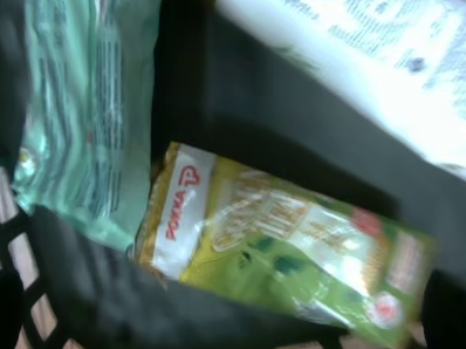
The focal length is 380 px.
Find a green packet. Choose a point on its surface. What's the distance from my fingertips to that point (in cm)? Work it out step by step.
Where the fingertips would meet: pixel (213, 291), depth ≈ 9.5 cm
Green packet: pixel (245, 235), depth ≈ 16.4 cm
Forward = object depth − fingertip depth = 16.4 − 9.5 = 6.9 cm
Right of the fingertips ≈ 1.3 cm
Down from the fingertips ≈ 0.0 cm
Straight-line distance = √(forward² + right² + down²) = √(6.9² + 1.3² + 0.0²) = 7.0 cm
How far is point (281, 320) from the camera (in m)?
0.21
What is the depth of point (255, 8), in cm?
15.2
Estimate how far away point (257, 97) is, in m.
0.20
